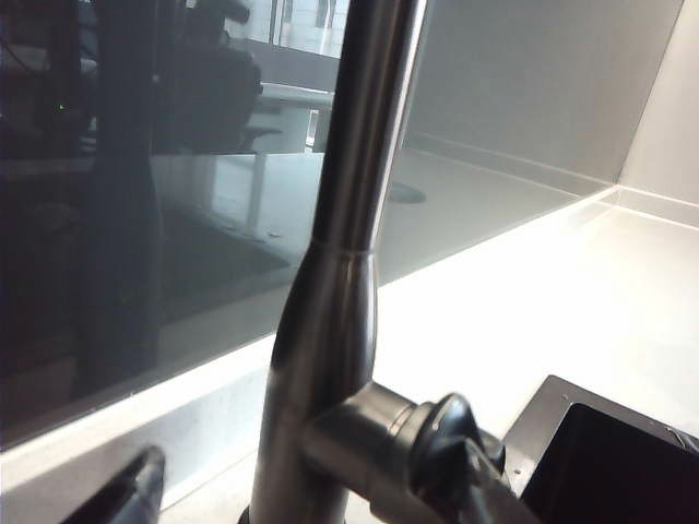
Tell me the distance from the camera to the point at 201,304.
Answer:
235 millimeters
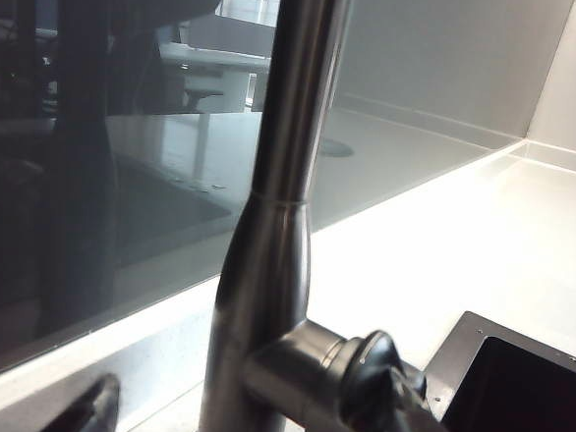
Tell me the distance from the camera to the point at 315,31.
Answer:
153 millimeters
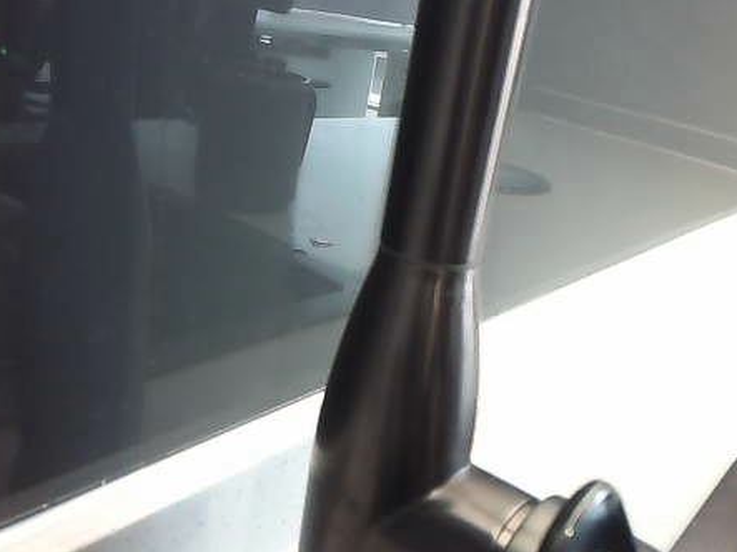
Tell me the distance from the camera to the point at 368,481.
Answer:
181 millimeters
